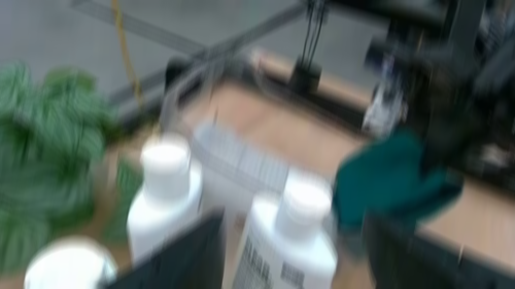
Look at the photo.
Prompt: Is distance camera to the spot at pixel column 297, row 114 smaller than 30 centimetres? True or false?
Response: false

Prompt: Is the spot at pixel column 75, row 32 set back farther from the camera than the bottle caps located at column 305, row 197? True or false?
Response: true

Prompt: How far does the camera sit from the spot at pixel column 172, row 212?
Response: roughly 19.2 centimetres

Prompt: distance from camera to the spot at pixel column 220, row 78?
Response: roughly 67.1 centimetres

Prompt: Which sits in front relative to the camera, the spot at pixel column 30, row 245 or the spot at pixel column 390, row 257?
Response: the spot at pixel column 390, row 257

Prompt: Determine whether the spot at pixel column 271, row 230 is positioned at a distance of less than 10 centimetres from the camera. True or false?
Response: false

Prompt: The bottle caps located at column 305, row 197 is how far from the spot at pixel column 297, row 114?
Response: roughly 45.2 centimetres

